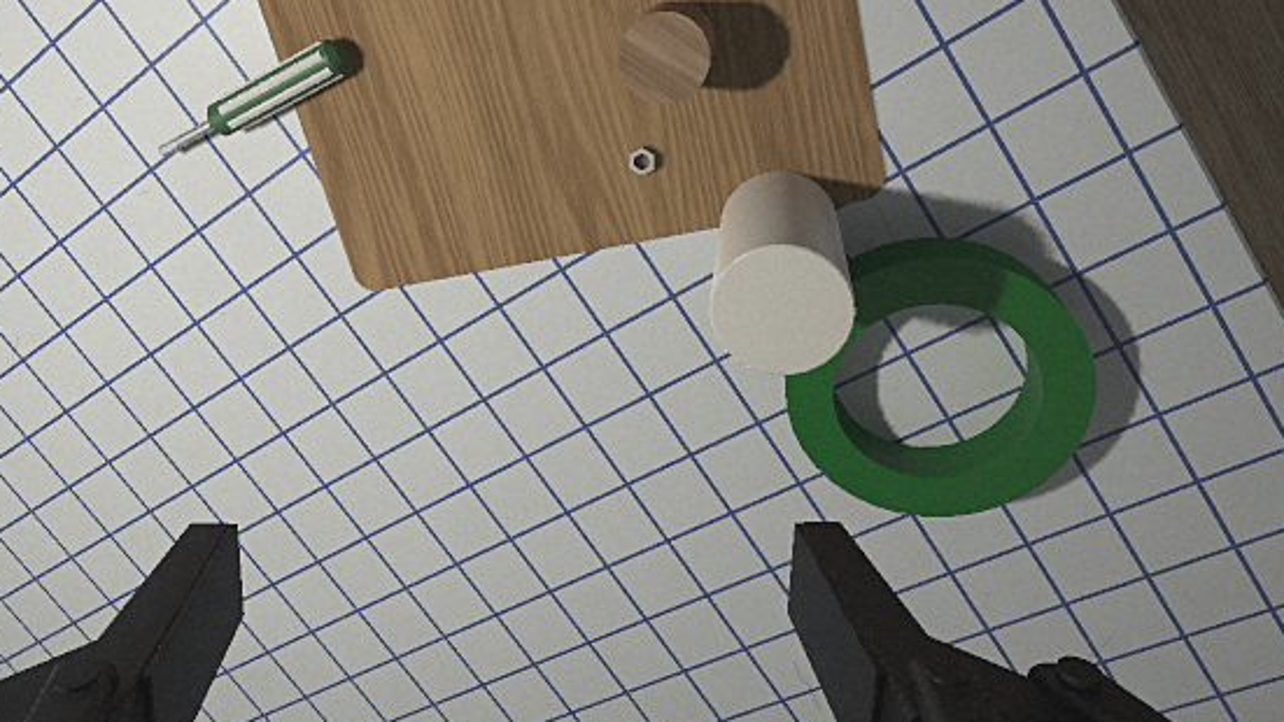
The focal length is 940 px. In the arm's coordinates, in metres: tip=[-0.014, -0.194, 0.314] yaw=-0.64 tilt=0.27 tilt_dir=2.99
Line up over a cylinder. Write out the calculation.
Cylinder: pixel (667, 52)
Going straight down, the gripper lands at: (671, 153)
Offset right in the image ≈ -0.001 m
Offset up in the image ≈ 0.045 m
Image right, in the arm's axes = (cos(yaw), sin(yaw)) = (cos(-0.64), sin(-0.64)) = (0.802, -0.597)
Image up, in the arm's axes = (-sin(yaw), cos(yaw)) = (0.597, 0.802)
Move = offset right × image right + offset up × image up = -0.001 × (0.802, -0.597) + 0.045 × (0.597, 0.802) = (0.026, 0.037) m
Goal = tip + move = (-0.014, -0.194) + (0.026, 0.037) = (0.012, -0.157) m
Distance to move = √(0.026² + 0.037²) = 0.045 m
Lined up before moving (within 0.02 m)? 0.045 ≥ 0.02, so no
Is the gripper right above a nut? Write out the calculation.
Nut: pixel (639, 168)
Going straight down, the gripper lands at: (671, 153)
Offset right in the image ≈ -0.013 m
Offset up in the image ≈ -0.006 m
Image right, in the arm's axes = (cos(yaw), sin(yaw)) = (cos(-0.64), sin(-0.64)) = (0.802, -0.597)
Image up, in the arm's axes = (-sin(yaw), cos(yaw)) = (0.597, 0.802)
Move = offset right × image right + offset up × image up = -0.013 × (0.802, -0.597) + (-0.006) × (0.597, 0.802) = (-0.014, 0.003) m
Goal = tip + move = (-0.014, -0.194) + (-0.014, 0.003) = (-0.028, -0.191) m
Distance to move = √((-0.014)² + 0.003²) = 0.014 m
Lined up (within 0.02 m)? 0.014 < 0.02, so yes
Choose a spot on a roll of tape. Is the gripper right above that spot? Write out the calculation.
Roll of tape: pixel (989, 452)
Going straight down, the gripper lands at: (671, 153)
Offset right in the image ≈ 0.135 m
Offset up in the image ≈ -0.110 m
Image right, in the arm's axes = (cos(yaw), sin(yaw)) = (cos(-0.64), sin(-0.64)) = (0.802, -0.597)
Image up, in the arm's axes = (-sin(yaw), cos(yaw)) = (0.597, 0.802)
Move = offset right × image right + offset up × image up = 0.135 × (0.802, -0.597) + (-0.110) × (0.597, 0.802) = (0.043, -0.169) m
Goal = tip + move = (-0.014, -0.194) + (0.043, -0.169) = (0.029, -0.363) m
Distance to move = √(0.043² + (-0.169)²) = 0.174 m
Lined up (within 0.02 m)? 0.174 ≥ 0.02, so no
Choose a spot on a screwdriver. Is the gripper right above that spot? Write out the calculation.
Screwdriver: pixel (269, 91)
Going straight down, the gripper lands at: (671, 153)
Offset right in the image ≈ -0.166 m
Offset up in the image ≈ 0.019 m
Image right, in the arm's axes = (cos(yaw), sin(yaw)) = (cos(-0.64), sin(-0.64)) = (0.802, -0.597)
Image up, in the arm's axes = (-sin(yaw), cos(yaw)) = (0.597, 0.802)
Move = offset right × image right + offset up × image up = -0.166 × (0.802, -0.597) + 0.019 × (0.597, 0.802) = (-0.122, 0.114) m
Goal = tip + move = (-0.014, -0.194) + (-0.122, 0.114) = (-0.136, -0.080) m
Distance to move = √((-0.122)² + 0.114²) = 0.167 m
Lined up (within 0.02 m)? 0.167 ≥ 0.02, so no
